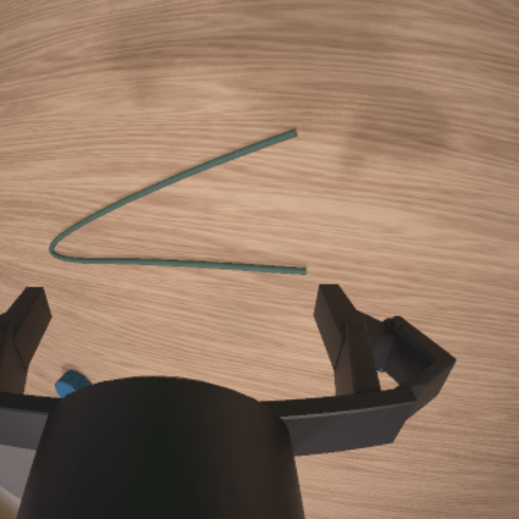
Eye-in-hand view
how far in front of the tool tip is the gear near (71,382), along the approach
Answer in inches. Roughly is fine. Digits only.
5
Distance between end-effector fingertips and point (201,33)? Answer in inches. Roughly is fine. Digits only.
5
Is point (250,211) less than 2 inches from the gripper's fingertips?
No.
Is the gear near (71,382) left or right of the robot hand?
left
